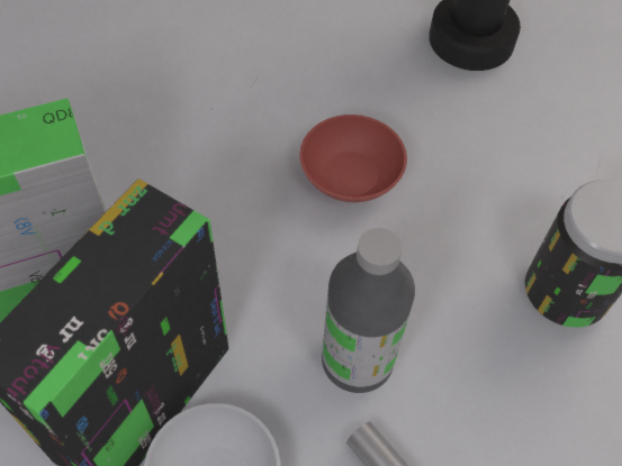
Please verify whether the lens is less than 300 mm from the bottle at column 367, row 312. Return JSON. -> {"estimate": false}
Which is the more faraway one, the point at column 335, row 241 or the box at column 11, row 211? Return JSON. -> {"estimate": "point at column 335, row 241"}
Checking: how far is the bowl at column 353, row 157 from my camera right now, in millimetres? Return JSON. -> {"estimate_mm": 804}
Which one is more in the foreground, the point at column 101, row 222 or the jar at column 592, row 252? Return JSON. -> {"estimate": "point at column 101, row 222"}
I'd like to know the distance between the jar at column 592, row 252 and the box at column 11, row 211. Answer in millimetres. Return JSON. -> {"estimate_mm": 437}
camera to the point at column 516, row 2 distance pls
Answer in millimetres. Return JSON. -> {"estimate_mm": 943}
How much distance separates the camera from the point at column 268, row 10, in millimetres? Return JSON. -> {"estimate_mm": 924}
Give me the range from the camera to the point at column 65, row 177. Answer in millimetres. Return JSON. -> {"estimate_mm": 545}
